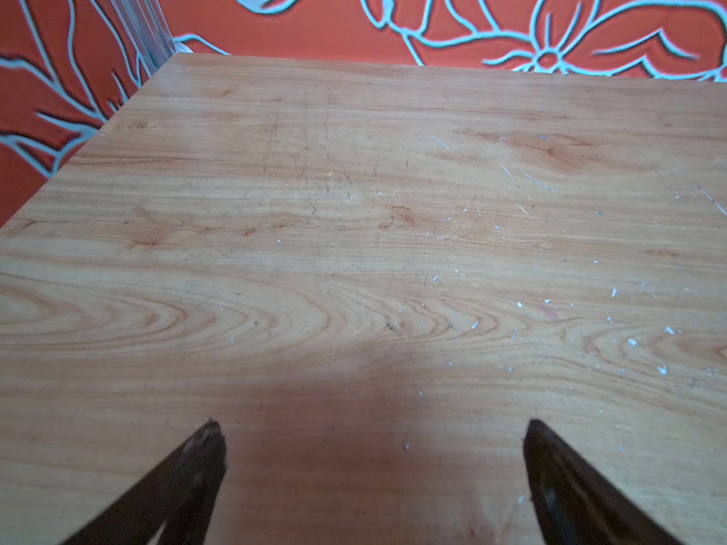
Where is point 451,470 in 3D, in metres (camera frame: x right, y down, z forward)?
(0.041, 0.086, 0.145)

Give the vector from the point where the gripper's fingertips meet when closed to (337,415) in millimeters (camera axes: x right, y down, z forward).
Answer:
(-15, 20, 62)

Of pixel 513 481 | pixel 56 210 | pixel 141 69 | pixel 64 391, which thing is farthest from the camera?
pixel 141 69

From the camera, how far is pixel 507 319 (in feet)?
0.610

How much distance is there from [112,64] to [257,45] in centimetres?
17.0

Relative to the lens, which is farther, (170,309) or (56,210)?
(56,210)

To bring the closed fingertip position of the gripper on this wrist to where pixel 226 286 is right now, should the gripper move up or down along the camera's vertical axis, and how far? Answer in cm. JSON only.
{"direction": "up", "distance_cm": 4.0}

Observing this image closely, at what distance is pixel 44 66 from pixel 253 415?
377mm

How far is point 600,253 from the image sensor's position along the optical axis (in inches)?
8.34

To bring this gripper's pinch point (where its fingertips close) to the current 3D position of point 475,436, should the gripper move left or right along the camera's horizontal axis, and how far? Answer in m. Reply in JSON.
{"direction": "right", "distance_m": 0.053}

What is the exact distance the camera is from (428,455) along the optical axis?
0.486 ft

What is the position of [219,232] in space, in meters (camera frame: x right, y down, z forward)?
(-0.105, -0.028, 0.226)

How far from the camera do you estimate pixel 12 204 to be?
0.279 m

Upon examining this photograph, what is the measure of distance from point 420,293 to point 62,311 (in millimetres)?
219

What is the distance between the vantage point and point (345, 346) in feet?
0.583

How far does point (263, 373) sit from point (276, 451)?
37 mm

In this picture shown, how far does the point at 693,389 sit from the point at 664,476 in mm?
52

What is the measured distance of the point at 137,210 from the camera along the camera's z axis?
23.9 centimetres

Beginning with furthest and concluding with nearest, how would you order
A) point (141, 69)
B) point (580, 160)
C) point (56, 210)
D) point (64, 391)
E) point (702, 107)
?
1. point (141, 69)
2. point (702, 107)
3. point (580, 160)
4. point (56, 210)
5. point (64, 391)

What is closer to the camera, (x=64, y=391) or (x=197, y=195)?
(x=64, y=391)

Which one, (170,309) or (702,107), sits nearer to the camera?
(170,309)

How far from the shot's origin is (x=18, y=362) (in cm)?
17.5

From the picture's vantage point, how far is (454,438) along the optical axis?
15.2 centimetres

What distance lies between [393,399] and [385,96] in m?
0.295

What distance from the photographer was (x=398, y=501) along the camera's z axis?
13.9 centimetres

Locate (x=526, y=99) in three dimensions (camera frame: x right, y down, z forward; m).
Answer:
(0.180, -0.178, 0.327)

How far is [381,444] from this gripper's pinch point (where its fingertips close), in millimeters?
63
